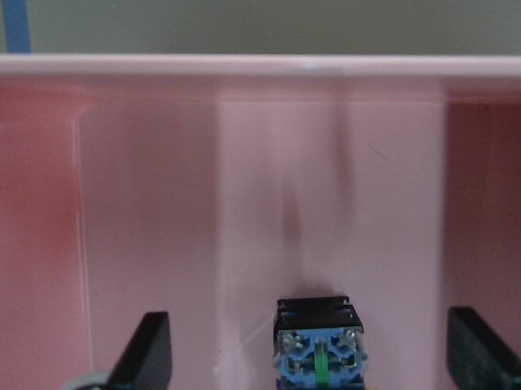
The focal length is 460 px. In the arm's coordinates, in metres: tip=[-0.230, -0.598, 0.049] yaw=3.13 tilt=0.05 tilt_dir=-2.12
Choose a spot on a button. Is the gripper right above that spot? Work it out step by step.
Button: pixel (318, 351)
Where the gripper would land: (297, 282)
Gap right in the picture ≈ 0.005 m
Gap up in the picture ≈ -0.018 m
Picture right, in the arm's axes = (cos(yaw), sin(yaw)) = (cos(3.13), sin(3.13)) = (-1.000, 0.012)
Picture up, in the arm's axes = (-sin(yaw), cos(yaw)) = (-0.012, -1.000)
Move = gap right · picture right + gap up · picture up = 0.005 · (-1.000, 0.012) + (-0.018) · (-0.012, -1.000) = (-0.005, 0.018) m
Target = tip + move = (-0.230, -0.598) + (-0.005, 0.018) = (-0.235, -0.580) m
Length of the move = √((-0.005)² + 0.018²) = 0.019 m
Lined up (within 0.02 m)? 0.019 < 0.02, so yes
